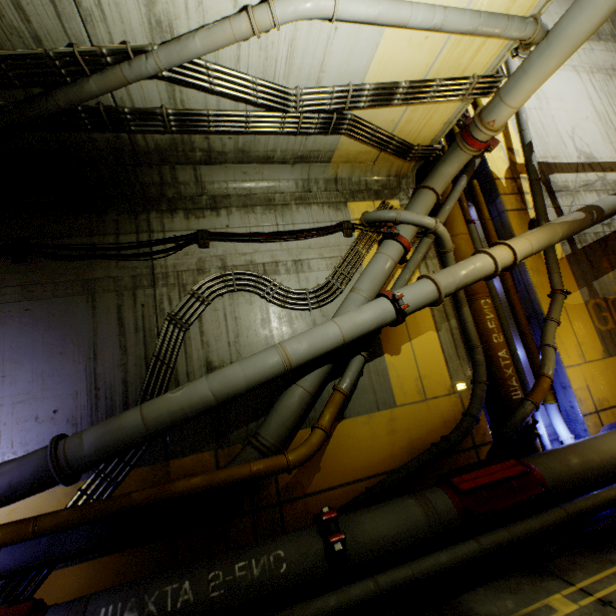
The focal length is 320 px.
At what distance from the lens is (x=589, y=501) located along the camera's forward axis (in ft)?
15.6

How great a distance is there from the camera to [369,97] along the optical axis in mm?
5283

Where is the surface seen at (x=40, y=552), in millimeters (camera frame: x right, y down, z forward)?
(-3288, 3005, 3955)

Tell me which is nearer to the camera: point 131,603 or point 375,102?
point 131,603

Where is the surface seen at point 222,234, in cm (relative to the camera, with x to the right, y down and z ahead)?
(-168, -145, 629)

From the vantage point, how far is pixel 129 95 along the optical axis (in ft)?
15.1

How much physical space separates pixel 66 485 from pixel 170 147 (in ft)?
17.4

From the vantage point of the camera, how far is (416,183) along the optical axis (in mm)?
8255

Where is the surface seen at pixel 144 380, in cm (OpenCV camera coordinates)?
(-270, 120, 531)

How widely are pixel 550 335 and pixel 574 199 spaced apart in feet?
15.2

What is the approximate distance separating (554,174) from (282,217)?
315 inches

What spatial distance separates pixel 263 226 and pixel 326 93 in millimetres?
2605

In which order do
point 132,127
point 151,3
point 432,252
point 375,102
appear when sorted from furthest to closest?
point 432,252 → point 375,102 → point 132,127 → point 151,3

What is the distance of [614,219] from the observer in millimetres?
9067

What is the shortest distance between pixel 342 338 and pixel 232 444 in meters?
2.60

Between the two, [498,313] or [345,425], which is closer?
[345,425]

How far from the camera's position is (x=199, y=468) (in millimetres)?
5213

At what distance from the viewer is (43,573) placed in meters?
4.40

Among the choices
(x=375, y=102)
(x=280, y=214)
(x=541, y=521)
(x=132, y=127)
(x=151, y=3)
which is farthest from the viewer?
(x=280, y=214)

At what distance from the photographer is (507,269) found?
6.52 metres

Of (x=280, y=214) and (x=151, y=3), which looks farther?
(x=280, y=214)

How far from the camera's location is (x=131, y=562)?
15.5 feet

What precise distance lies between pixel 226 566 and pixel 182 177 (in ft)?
21.0
